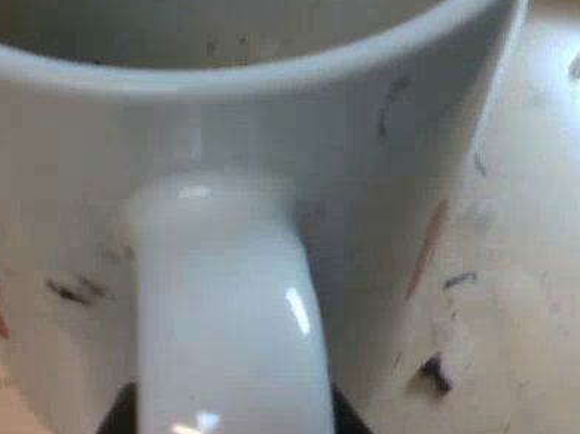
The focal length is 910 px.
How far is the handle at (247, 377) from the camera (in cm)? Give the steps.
True span ≈ 1.7 cm
Edges: (138, 383), (327, 374)
Span in pixels = √((327 − 138)² + (383 − 374)²) = 189 px
Distance = focal length × true span / span in pixels = 910 × 1.7 / 189 = 8.2 cm
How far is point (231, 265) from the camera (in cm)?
8.6
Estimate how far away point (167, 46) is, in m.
0.170
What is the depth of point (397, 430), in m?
0.220
